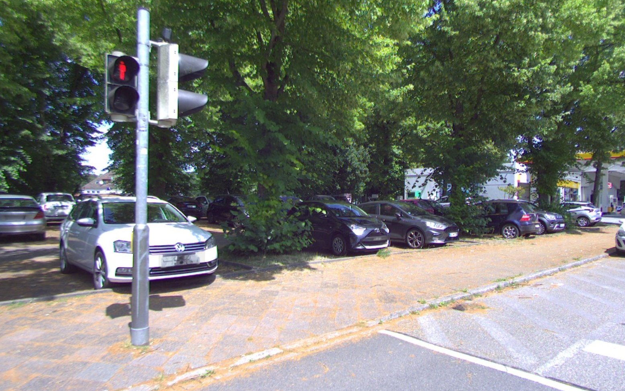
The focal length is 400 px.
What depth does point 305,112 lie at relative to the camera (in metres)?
8.81

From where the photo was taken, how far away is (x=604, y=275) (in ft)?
26.9

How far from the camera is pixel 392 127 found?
2964 cm

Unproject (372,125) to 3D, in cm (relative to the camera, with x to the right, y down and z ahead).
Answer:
(471, -522, 3131)

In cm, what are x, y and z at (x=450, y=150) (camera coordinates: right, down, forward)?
(508, -161, 1472)

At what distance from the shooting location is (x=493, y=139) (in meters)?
13.6

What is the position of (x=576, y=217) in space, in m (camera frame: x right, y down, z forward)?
(15.71, 1.23, 23.63)

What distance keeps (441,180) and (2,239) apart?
14.9 metres

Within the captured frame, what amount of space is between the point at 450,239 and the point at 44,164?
3459cm

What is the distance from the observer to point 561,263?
377 inches

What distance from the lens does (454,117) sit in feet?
44.1

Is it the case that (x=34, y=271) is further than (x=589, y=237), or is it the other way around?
(x=589, y=237)

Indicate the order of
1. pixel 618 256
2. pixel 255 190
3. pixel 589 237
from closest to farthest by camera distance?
pixel 255 190 < pixel 618 256 < pixel 589 237

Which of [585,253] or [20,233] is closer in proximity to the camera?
[585,253]

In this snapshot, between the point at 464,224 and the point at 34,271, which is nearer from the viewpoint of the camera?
the point at 34,271

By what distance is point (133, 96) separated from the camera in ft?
12.8

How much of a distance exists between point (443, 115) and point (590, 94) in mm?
7793

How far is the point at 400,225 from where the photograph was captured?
12583mm

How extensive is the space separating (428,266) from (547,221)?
464 inches

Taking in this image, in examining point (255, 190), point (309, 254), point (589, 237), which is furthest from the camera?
point (589, 237)

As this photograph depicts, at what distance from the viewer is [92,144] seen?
1365 inches

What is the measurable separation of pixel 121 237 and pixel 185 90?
2733 mm

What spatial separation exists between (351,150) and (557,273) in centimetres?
3841
